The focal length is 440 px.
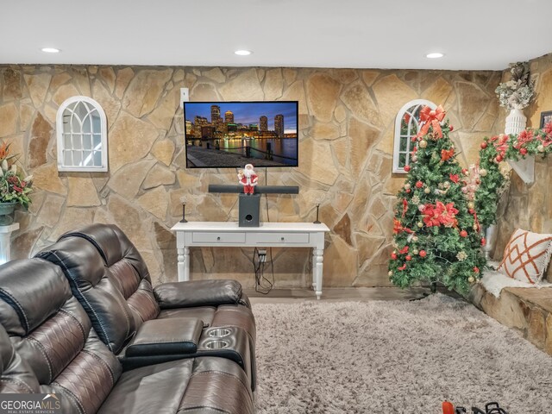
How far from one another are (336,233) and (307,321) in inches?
49.1

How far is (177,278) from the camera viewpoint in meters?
4.62

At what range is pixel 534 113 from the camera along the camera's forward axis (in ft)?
12.9

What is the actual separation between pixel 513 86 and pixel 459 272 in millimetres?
1761

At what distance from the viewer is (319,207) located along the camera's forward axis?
14.9 ft

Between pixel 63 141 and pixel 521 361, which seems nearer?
pixel 521 361

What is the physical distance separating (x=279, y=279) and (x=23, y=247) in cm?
267

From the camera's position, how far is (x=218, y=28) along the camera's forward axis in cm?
302

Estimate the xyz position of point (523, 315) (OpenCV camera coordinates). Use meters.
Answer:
(1.86, 0.81, 3.28)

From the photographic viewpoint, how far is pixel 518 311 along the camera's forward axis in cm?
335

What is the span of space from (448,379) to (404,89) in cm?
285

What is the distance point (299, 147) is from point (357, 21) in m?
1.77

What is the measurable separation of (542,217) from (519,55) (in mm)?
1405

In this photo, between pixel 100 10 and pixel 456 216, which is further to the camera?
pixel 456 216

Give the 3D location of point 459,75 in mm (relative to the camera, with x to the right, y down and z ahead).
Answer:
(1856, -1332, 4418)

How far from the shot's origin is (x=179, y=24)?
2936 millimetres

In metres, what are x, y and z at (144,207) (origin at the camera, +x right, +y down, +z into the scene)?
(-1.36, 0.00, 4.51)

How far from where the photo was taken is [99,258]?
2186 mm

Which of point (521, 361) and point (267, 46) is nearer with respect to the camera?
point (521, 361)

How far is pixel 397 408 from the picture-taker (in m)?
2.39

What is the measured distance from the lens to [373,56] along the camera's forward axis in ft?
12.5

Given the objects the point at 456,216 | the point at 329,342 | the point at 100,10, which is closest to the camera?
the point at 100,10

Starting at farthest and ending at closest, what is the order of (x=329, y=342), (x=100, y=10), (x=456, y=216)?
(x=456, y=216) > (x=329, y=342) > (x=100, y=10)
